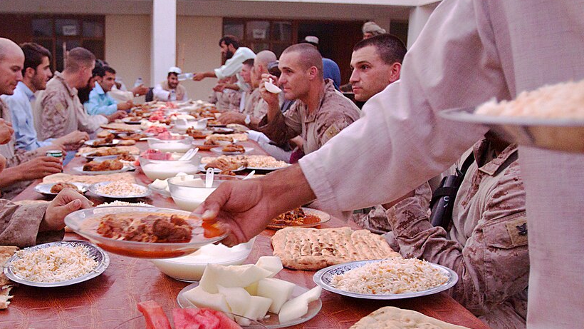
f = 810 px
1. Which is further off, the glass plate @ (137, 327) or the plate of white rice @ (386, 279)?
plate of white rice
